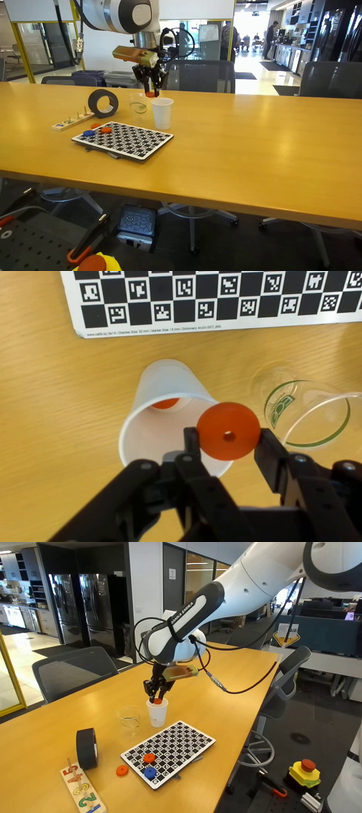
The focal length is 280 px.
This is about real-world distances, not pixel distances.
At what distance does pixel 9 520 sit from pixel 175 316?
0.342 meters

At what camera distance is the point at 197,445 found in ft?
0.466

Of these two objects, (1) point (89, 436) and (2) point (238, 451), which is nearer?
(2) point (238, 451)

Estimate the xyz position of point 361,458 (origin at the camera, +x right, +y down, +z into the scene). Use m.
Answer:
(0.159, 0.046, 0.247)

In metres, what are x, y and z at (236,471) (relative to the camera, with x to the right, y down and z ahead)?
(0.075, 0.087, 0.373)

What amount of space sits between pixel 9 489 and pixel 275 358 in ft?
1.151

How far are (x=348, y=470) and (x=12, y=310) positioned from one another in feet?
0.897

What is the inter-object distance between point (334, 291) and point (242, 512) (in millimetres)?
252

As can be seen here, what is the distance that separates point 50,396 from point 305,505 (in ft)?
0.871

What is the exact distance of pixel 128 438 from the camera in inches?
8.19

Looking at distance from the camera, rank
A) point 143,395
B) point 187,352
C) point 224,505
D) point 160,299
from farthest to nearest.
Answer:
1. point 187,352
2. point 160,299
3. point 143,395
4. point 224,505

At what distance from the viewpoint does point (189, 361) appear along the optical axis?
286 mm

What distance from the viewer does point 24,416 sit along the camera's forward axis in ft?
0.958

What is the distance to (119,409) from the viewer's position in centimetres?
30.3

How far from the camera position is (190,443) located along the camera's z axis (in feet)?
0.476

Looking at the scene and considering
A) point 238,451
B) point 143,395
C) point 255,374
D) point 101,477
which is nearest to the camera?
point 238,451

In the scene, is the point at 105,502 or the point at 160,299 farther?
the point at 160,299

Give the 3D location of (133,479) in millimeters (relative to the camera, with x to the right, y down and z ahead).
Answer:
(-19, 29, 109)

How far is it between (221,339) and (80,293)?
13.6 centimetres

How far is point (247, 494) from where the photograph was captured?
0.401 metres

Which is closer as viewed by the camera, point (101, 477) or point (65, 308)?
point (65, 308)

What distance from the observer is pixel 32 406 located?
0.942ft

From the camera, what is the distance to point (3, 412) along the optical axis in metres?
0.287
